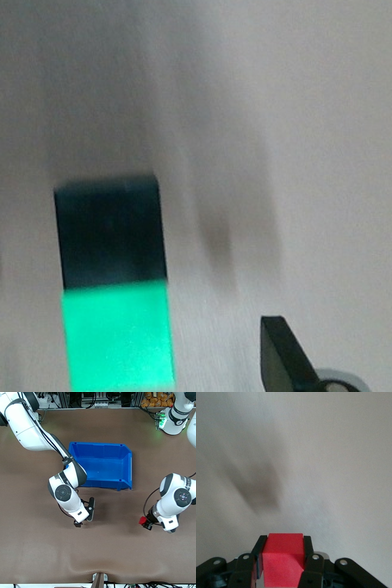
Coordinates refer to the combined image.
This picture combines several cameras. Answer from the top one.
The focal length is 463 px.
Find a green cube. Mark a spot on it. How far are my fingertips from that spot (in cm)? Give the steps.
Where the fingertips would meet: pixel (125, 325), depth ≈ 16.4 cm
Green cube: pixel (118, 339), depth ≈ 14.0 cm
Forward = object depth - fingertip depth = 14.0 - 16.4 = -2.4 cm
Right of the fingertips ≈ 0.0 cm
Down from the fingertips ≈ -0.5 cm
Distance = √(forward² + right² + down²) = √((-2.4)² + 0.0² + (-0.5)²) = 2.5 cm
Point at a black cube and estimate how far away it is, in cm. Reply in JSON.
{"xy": [111, 229], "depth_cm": 14.0}
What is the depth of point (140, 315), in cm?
14.0
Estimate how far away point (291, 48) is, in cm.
18.6
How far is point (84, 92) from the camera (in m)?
0.18
